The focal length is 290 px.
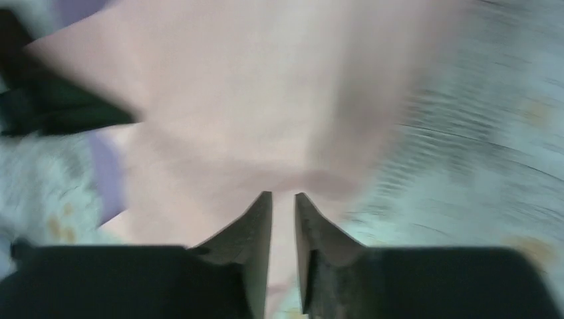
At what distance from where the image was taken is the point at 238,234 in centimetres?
8.9

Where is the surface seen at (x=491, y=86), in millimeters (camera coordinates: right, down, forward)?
(113, -42, 156)

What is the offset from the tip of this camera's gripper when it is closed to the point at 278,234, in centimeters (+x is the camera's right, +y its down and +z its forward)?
(-0.4, 4.1, 8.9)

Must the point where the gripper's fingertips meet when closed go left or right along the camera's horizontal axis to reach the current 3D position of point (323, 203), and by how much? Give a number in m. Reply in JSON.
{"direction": "right", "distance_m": 0.030}

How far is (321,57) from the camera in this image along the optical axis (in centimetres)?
19.5

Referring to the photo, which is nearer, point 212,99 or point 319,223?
point 319,223

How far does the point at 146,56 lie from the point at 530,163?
0.301m

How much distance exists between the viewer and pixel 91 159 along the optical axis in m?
0.343

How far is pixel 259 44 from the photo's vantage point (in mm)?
214

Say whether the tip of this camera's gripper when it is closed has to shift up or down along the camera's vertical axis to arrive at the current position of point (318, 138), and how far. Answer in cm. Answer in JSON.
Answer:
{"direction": "up", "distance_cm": 3.6}

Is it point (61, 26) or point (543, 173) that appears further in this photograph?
point (61, 26)

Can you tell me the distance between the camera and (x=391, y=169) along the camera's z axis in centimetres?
18.8

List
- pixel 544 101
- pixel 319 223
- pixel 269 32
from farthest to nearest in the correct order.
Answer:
pixel 269 32 > pixel 544 101 > pixel 319 223

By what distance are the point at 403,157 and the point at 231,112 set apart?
0.445 feet

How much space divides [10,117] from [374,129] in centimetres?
28.7

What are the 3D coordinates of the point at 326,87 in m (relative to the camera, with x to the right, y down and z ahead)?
(0.029, -0.052, 0.197)

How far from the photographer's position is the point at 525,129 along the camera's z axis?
0.501 feet

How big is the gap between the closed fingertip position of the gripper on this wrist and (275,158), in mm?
80

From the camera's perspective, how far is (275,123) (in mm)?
220

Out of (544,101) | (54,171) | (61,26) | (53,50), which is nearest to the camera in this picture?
(544,101)

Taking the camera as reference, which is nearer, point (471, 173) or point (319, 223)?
point (319, 223)

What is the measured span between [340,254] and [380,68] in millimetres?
143

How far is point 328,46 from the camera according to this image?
0.630 ft

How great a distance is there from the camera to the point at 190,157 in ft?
0.872

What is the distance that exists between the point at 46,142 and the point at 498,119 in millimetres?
496

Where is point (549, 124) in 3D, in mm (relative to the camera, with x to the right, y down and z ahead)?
(138, -20, 148)

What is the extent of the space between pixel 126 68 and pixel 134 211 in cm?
15.4
